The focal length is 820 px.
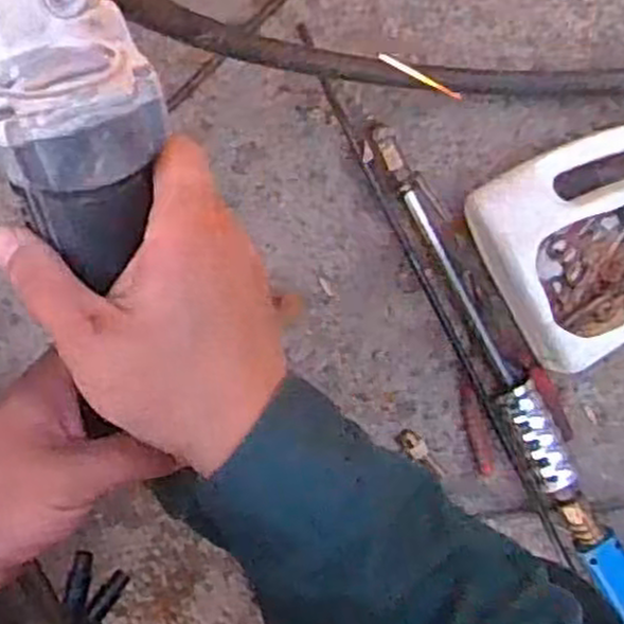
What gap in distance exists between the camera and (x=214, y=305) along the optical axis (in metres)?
0.313

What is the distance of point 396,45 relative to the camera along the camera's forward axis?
29.74 inches

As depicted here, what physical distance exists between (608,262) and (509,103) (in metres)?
0.175

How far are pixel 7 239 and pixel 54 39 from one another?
3.13 inches

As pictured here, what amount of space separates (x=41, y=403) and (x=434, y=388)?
45.7 centimetres

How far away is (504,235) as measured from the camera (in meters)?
0.673

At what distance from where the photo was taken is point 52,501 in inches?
13.32

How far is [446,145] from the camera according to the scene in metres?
0.756

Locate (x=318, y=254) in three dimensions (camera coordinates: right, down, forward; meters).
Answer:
(0.006, -0.053, 0.754)

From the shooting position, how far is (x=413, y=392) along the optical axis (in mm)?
752

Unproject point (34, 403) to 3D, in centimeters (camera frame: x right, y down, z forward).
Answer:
(-12.0, 4.0, 35.8)

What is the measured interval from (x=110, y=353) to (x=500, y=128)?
1.791 ft

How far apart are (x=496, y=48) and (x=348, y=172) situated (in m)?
0.185

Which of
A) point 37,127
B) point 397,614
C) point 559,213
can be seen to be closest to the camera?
point 37,127

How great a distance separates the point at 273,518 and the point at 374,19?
55.9cm

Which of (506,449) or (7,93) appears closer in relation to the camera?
(7,93)

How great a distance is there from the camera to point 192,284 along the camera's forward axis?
0.311 m

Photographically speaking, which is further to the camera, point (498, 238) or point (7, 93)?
point (498, 238)

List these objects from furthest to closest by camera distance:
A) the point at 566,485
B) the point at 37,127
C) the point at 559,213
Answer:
the point at 566,485
the point at 559,213
the point at 37,127

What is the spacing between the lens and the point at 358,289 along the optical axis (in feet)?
2.459

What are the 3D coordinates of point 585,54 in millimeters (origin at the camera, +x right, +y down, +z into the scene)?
(256, -241, 758)

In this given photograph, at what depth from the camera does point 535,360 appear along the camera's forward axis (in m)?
0.742

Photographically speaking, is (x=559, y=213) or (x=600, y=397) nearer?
(x=559, y=213)
